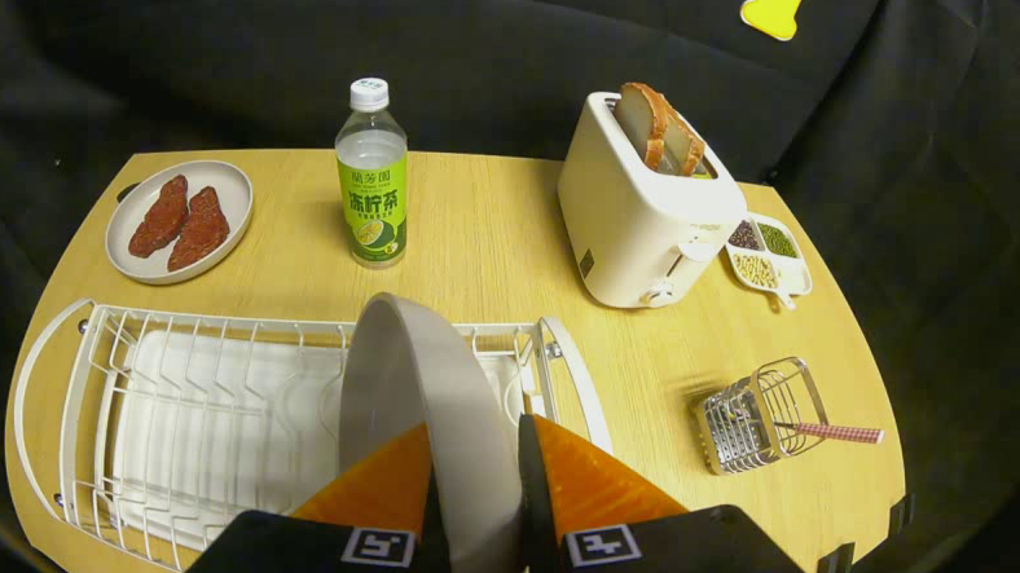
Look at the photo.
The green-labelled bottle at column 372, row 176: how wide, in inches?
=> Around 2.3 in, I'd say.
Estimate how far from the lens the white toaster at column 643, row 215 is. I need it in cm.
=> 33.6 cm or so.
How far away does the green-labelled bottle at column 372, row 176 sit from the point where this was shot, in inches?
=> About 13.1 in.
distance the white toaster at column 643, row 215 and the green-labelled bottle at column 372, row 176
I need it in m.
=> I'd say 0.227 m.
